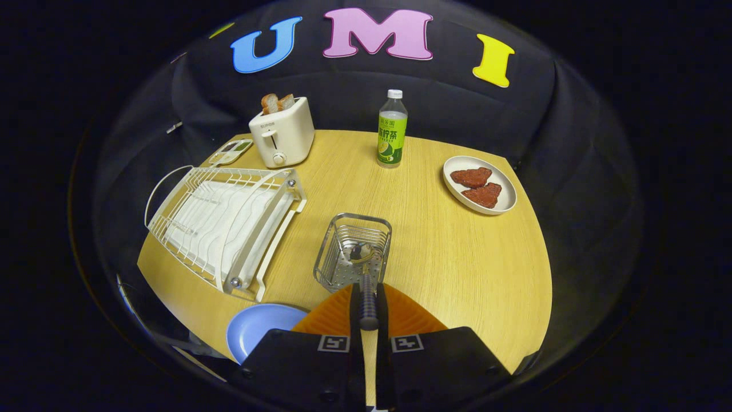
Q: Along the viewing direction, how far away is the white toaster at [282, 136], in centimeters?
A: 35.5 centimeters
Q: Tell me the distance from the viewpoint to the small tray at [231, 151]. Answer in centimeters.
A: 49.2 centimeters
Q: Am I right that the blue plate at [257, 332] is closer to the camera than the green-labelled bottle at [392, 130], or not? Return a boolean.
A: true
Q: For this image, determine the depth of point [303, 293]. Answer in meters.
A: 0.246 meters
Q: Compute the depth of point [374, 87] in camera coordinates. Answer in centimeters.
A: 48.2 centimeters
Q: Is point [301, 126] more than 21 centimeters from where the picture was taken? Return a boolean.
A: true
